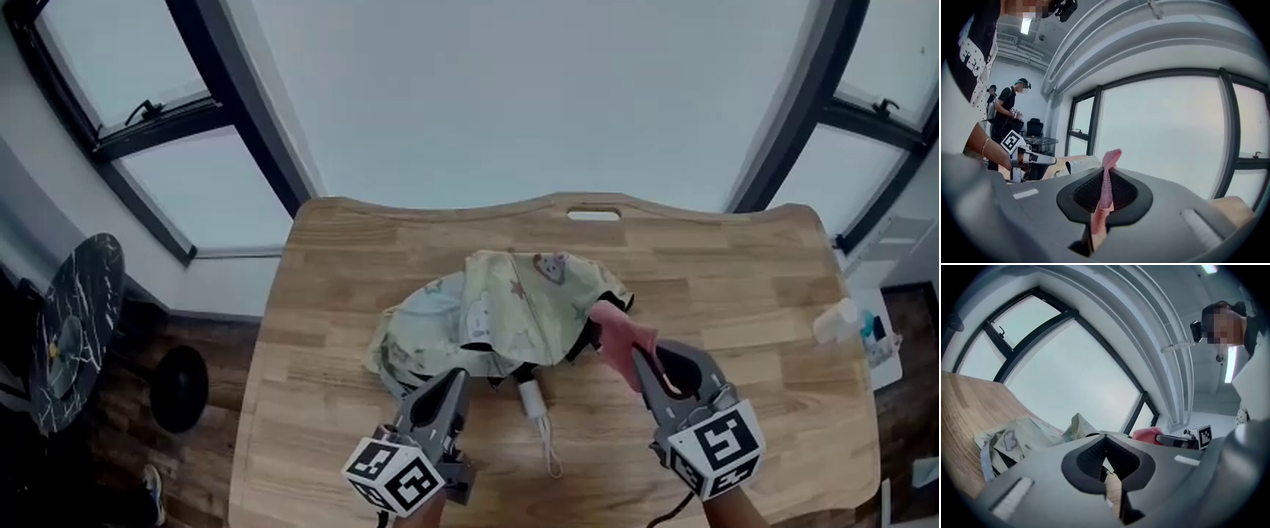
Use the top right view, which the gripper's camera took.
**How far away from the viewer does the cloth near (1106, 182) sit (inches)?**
Approximately 3.5in.

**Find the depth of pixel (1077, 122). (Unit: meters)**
Approximately 1.661m.

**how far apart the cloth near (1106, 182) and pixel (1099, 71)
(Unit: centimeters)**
Approximately 111.7cm.

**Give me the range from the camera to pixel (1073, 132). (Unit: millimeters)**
Approximately 1696mm.

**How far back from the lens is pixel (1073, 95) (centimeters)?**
Approximately 171.7cm.

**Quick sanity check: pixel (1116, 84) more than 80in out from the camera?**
Nope.

